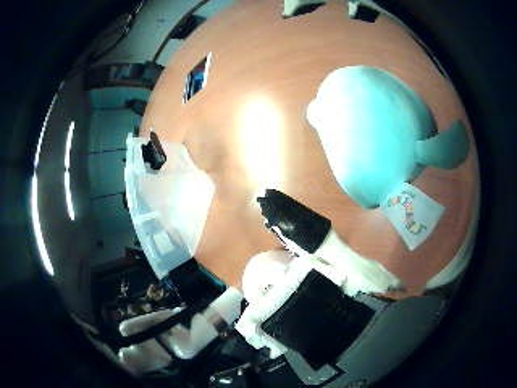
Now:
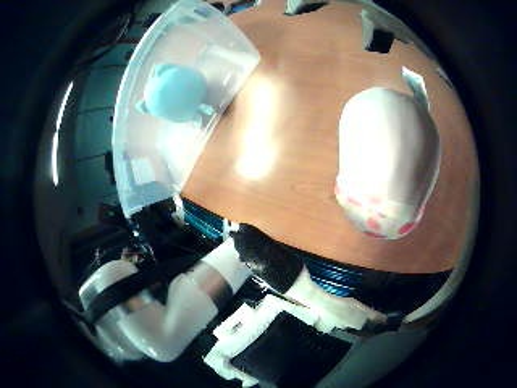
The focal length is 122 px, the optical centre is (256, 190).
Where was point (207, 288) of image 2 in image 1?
[212, 321]
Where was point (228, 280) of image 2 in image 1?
[224, 317]
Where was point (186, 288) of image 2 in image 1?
[201, 321]
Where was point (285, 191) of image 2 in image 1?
hidden
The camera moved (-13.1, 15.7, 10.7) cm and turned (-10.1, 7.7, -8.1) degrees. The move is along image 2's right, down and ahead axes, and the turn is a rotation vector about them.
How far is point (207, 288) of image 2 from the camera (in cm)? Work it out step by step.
In image 1: (212, 321)
Lens distortion: too large to triangulate
Estimated depth ≈ 15.1 cm
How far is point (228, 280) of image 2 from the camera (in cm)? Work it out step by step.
In image 1: (224, 317)
Lens distortion: too large to triangulate
Estimated depth ≈ 17.8 cm
